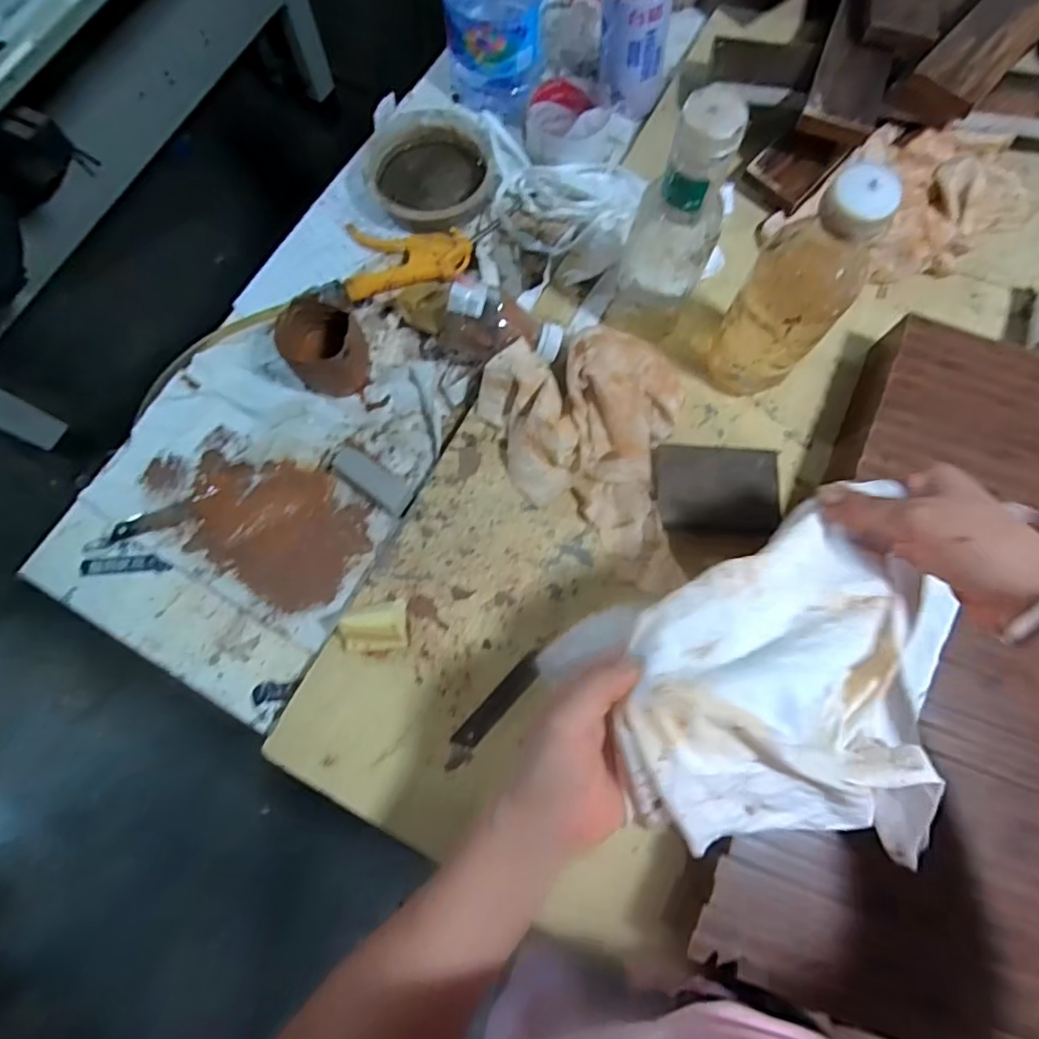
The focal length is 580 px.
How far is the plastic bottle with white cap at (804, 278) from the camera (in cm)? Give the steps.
Endpoints: (896, 173), (713, 386)
Physical size ≈ 20.9 cm
Size in pixels = sqrt((896 - 713)^2 + (386 - 173)^2) = 281 px
Distance = focal length * physical size / size in pixels = 580 * 20.9 / 281 = 43.1 cm
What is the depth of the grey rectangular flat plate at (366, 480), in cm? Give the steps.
Endpoints: (333, 454), (409, 505)
Physical size ≈ 7.7 cm
Size in pixels = sqrt((409 - 333)^2 + (505 - 454)^2) = 92 px
Distance = focal length * physical size / size in pixels = 580 * 7.7 / 92 = 48.5 cm
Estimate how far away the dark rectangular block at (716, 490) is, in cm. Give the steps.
Endpoints: (653, 486), (779, 494)
Physical size ≈ 10.5 cm
Size in pixels = sqrt((779 - 653)^2 + (494 - 486)^2) = 126 px
Distance = focal length * physical size / size in pixels = 580 * 10.5 / 126 = 48.3 cm
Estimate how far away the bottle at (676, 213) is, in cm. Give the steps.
Endpoints: (727, 85), (637, 335)
Physical size ≈ 20.3 cm
Size in pixels = sqrt((727 - 637)^2 + (335 - 85)^2) = 266 px
Distance = focal length * physical size / size in pixels = 580 * 20.3 / 266 = 44.3 cm
